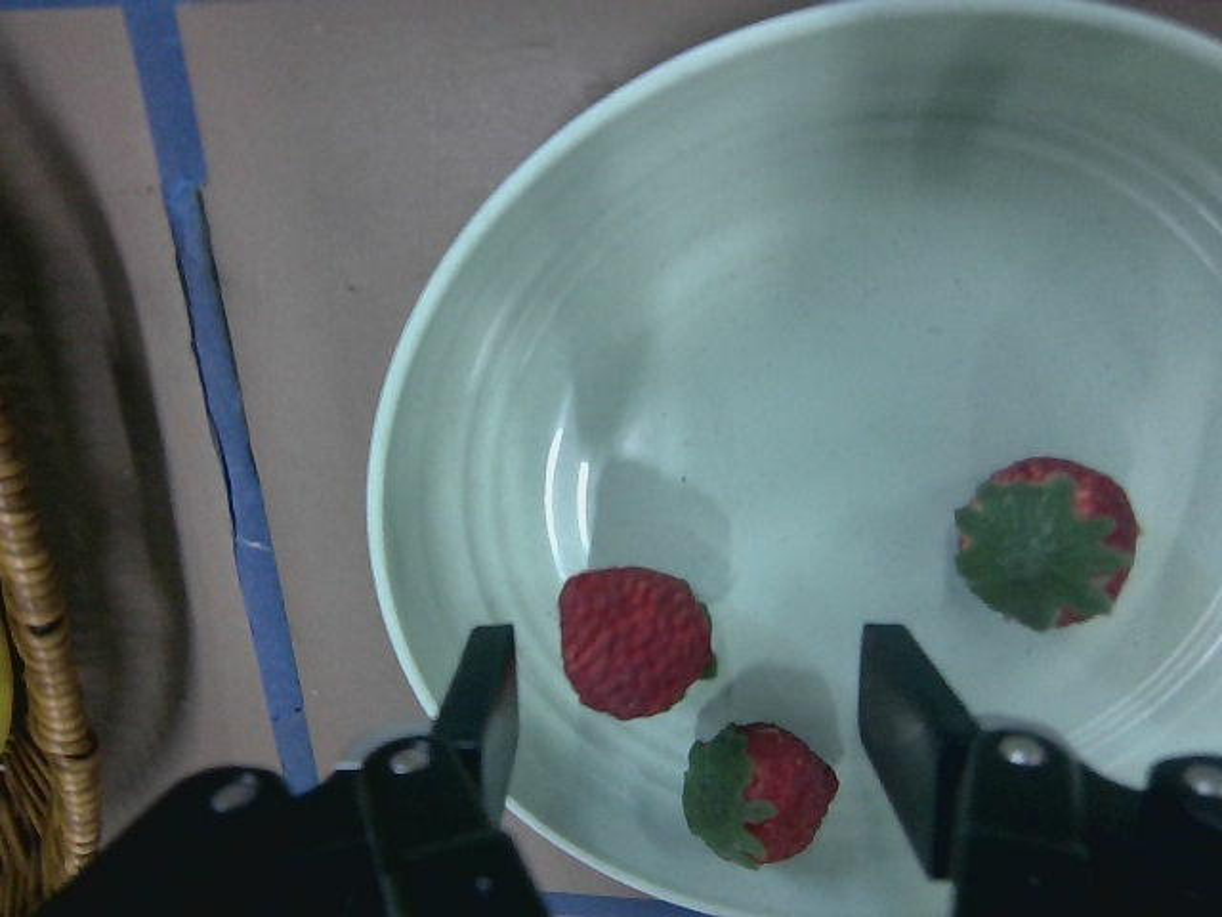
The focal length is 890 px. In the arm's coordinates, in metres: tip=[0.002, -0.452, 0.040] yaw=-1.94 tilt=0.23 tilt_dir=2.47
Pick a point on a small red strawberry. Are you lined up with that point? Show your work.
Small red strawberry: at (634, 621)
Spot straight below the gripper: (694, 558)
Gap right in the picture ≈ -0.012 m
Gap up in the picture ≈ -0.003 m
Picture right, in the arm's axes = (cos(yaw), sin(yaw)) = (cos(-1.94), sin(-1.94)) = (-0.361, -0.933)
Picture up, in the arm's axes = (-sin(yaw), cos(yaw)) = (0.933, -0.361)
Move = gap right × picture right + gap up × picture up = -0.012 × (-0.361, -0.933) + (-0.003) × (0.933, -0.361) = (0.002, 0.012) m
Target = tip + move = (0.002, -0.452) + (0.002, 0.012) = (0.004, -0.440) m
Length of the move = √(0.002² + 0.012²) = 0.012 m
Lined up (within 0.02 m)? 0.012 < 0.02, so yes
